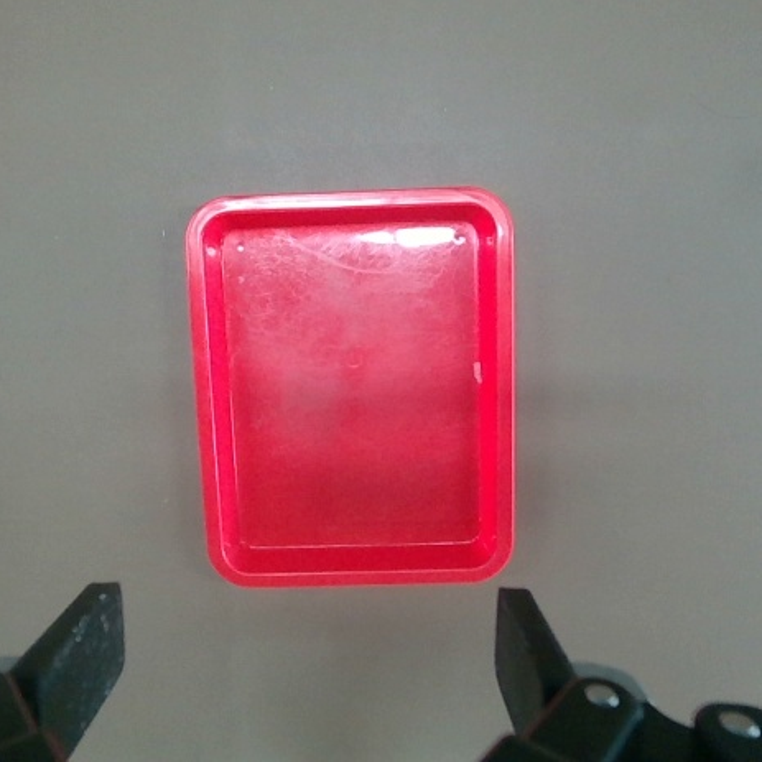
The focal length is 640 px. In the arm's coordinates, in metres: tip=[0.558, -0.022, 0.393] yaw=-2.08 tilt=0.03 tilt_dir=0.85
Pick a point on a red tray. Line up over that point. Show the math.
Red tray: pixel (356, 359)
Where the gripper would land: (356, 387)
Gap right in the image ~ 0.000 m
Gap up in the image ~ 0.025 m
Image right, in the arm's axes = (cos(yaw), sin(yaw)) = (cos(-2.08), sin(-2.08)) = (-0.487, -0.873)
Image up, in the arm's axes = (-sin(yaw), cos(yaw)) = (0.873, -0.487)
Move = gap right * image right + gap up * image up = 0.000 * (-0.487, -0.873) + 0.025 * (0.873, -0.487) = (0.022, -0.012) m
Target = tip + move = (0.558, -0.022) + (0.022, -0.012) = (0.580, -0.034) m
Distance to move = sqrt(0.022**2 + (-0.012)**2) = 0.025 m
Lined up before moving (within 0.02 m)? 0.025 >= 0.02, so no
